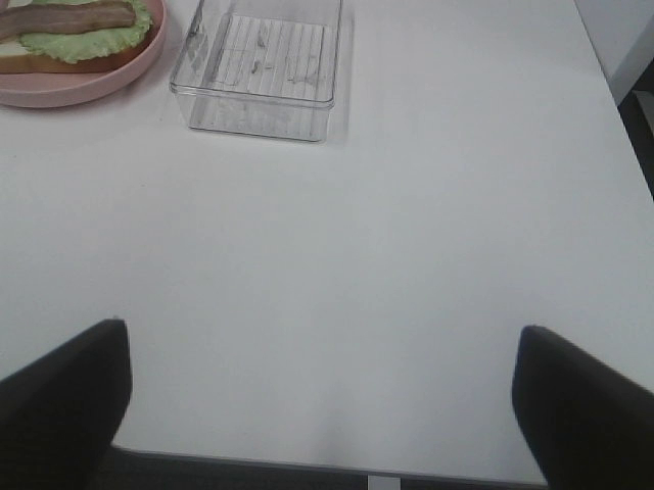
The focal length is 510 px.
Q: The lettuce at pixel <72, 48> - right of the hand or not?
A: Nope
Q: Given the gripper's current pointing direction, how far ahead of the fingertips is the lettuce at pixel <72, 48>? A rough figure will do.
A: ~38 cm
